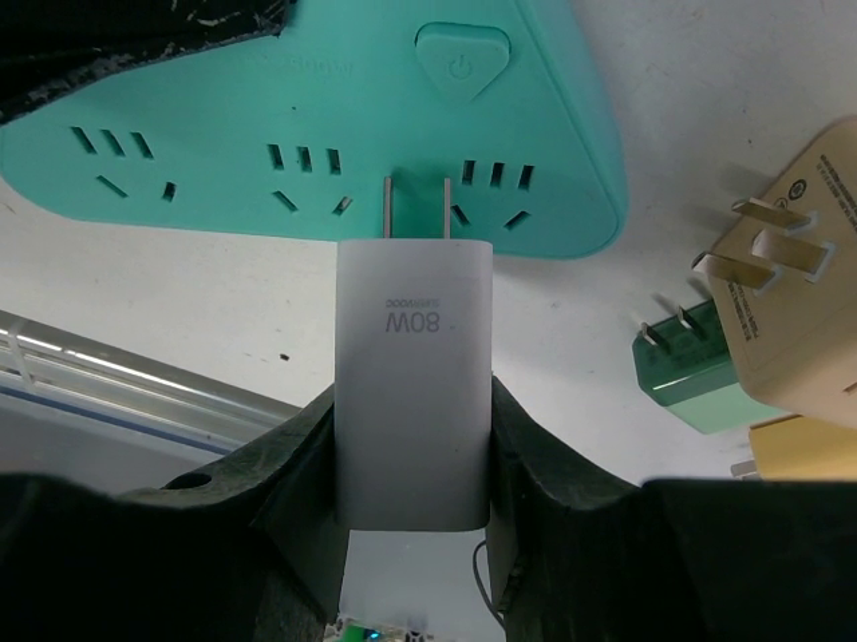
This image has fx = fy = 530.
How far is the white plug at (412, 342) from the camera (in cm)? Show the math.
Real size ~ 5.5 cm
Endpoints: (411, 530), (414, 240)
Size in pixels = sqrt((414 - 411)**2 + (530 - 240)**2) = 290 px
Depth = focal length * real size / size in pixels = 530 * 5.5 / 290 = 10.1 cm
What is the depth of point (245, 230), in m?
0.141
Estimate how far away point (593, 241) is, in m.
0.130
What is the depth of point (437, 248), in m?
0.099
